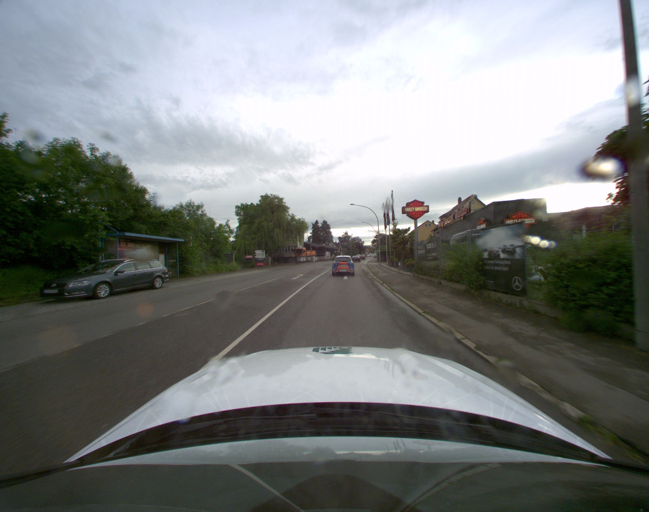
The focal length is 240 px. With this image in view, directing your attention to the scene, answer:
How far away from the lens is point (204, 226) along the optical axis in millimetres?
25164

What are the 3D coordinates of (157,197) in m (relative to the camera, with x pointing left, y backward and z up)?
(12.61, -17.88, 4.14)

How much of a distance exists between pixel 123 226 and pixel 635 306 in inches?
843

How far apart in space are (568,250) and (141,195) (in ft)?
69.2

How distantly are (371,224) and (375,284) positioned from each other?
51.7m

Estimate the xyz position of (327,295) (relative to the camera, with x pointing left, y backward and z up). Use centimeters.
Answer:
(7, -904, -151)

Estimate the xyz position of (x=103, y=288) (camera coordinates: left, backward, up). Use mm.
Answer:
(8532, -9169, -1270)

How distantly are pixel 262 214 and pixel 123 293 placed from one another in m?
45.1

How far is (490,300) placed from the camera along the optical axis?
6.69m

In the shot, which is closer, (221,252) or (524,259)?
(524,259)

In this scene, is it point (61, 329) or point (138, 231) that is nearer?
point (61, 329)

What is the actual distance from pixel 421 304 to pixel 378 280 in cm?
712

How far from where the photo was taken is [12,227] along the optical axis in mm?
11263

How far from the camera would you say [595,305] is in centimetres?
418

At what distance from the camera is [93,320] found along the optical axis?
5821 millimetres

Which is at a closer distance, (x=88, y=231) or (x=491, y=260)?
(x=491, y=260)

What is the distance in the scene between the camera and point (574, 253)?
14.6 ft

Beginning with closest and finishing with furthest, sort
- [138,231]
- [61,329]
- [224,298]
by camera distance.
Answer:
[61,329], [224,298], [138,231]

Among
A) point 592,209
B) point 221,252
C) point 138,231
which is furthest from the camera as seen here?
point 221,252

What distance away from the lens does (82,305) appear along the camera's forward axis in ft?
24.6

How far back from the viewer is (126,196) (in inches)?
610

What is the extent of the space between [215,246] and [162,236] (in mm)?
12000

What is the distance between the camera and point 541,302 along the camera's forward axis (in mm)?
5317
